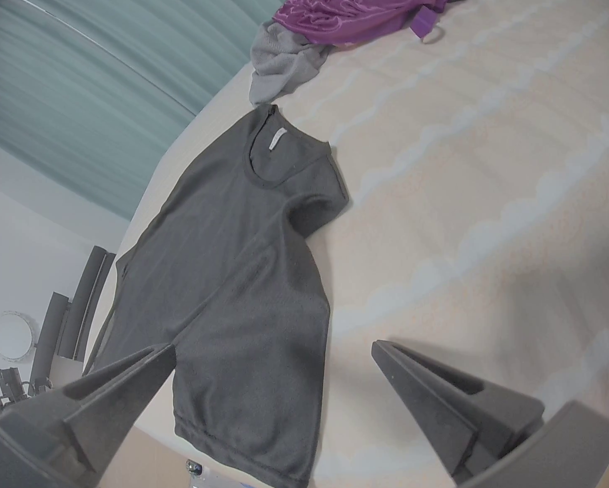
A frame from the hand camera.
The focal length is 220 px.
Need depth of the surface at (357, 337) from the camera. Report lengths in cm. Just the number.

11.3

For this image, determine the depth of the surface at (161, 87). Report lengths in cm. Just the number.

110.0

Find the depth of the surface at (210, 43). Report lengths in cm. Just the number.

98.6

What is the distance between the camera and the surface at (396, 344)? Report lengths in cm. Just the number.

9.7

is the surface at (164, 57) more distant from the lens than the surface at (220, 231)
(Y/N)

Y

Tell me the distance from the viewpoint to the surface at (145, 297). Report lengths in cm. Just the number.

29.1

